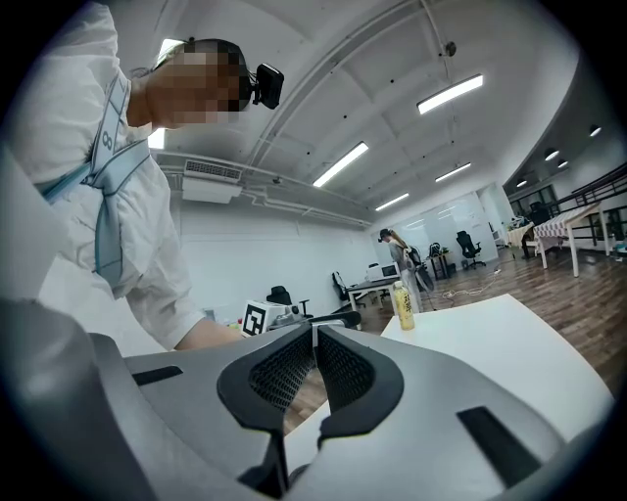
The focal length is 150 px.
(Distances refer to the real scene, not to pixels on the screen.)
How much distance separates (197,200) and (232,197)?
78.1cm

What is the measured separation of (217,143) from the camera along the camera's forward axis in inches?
69.49

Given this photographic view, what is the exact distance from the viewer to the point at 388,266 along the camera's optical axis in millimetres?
2261

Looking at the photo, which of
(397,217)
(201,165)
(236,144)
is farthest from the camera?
(397,217)

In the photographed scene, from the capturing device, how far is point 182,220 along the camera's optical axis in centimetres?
199.3

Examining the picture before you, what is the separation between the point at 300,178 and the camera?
11.358ft

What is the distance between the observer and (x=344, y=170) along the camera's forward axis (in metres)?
3.510

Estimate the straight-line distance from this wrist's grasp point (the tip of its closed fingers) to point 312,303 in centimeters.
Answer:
335.3

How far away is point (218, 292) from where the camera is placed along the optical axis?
214.3cm

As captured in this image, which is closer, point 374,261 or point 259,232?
point 259,232

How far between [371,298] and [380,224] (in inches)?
117.01

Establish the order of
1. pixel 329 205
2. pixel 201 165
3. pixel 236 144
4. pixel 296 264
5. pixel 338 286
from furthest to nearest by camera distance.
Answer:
pixel 329 205 > pixel 338 286 > pixel 296 264 > pixel 236 144 > pixel 201 165

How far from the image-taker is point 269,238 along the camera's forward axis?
3078mm

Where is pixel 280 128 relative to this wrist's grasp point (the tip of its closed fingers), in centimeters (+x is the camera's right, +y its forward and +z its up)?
(-51.6, 172.7, 192.5)

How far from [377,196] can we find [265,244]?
14.822 feet

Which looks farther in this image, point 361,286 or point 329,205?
point 329,205

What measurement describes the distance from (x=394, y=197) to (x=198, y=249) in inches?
234.02

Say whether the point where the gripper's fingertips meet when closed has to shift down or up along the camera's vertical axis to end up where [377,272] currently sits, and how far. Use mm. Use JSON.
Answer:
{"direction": "down", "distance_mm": 295}

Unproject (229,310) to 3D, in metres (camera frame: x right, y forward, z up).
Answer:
(-1.410, 2.160, -0.966)

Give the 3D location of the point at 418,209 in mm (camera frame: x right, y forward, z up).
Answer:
(3570, 4423, 1465)

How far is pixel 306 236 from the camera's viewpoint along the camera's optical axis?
375.9cm

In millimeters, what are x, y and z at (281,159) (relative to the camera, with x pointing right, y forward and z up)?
(-691, 2724, 1898)

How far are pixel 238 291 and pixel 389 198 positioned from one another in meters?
5.543

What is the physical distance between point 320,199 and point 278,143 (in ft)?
6.976

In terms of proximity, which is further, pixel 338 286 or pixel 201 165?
pixel 338 286

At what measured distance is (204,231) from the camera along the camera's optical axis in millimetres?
2220

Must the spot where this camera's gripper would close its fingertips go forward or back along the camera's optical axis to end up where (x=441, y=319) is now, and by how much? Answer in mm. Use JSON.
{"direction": "forward", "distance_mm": 400}
